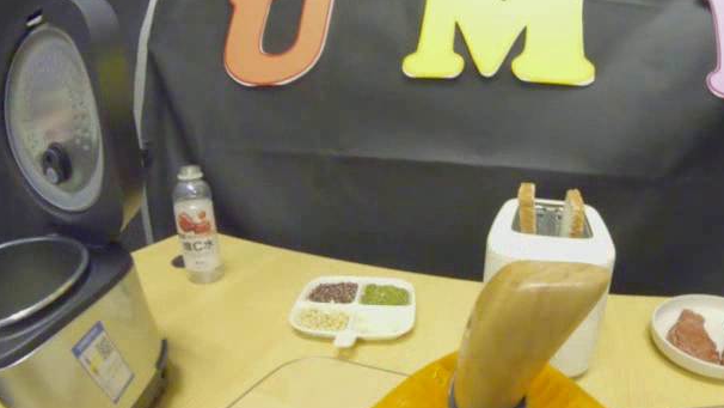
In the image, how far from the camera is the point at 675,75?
0.467 m

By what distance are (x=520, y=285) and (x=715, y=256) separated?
2.385 feet

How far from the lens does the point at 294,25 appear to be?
732mm

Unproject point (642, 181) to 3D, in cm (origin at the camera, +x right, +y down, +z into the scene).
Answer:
(47.7, -4.7, 52.9)

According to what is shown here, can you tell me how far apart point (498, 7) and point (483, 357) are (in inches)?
28.66

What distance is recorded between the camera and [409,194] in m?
0.713

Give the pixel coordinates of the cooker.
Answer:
[50,341]

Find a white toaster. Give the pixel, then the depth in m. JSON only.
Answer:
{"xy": [593, 286], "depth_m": 0.077}

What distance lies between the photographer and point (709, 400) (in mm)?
214

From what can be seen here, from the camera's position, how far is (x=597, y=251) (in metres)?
0.290

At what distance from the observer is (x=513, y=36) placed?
603 millimetres

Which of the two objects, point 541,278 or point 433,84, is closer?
point 541,278

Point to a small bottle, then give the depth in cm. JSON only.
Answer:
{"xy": [195, 226], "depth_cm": 55.5}

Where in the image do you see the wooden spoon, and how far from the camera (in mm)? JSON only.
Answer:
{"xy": [521, 327], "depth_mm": 84}

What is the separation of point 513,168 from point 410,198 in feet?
0.659

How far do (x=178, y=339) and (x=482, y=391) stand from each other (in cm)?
44.8

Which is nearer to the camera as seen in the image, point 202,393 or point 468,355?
point 468,355

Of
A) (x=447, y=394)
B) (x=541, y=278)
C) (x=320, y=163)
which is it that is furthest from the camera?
(x=320, y=163)

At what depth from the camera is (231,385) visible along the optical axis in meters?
0.341

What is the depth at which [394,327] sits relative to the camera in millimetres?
442

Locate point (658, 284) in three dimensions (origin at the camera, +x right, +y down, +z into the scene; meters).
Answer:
(0.540, 0.178, 0.540)
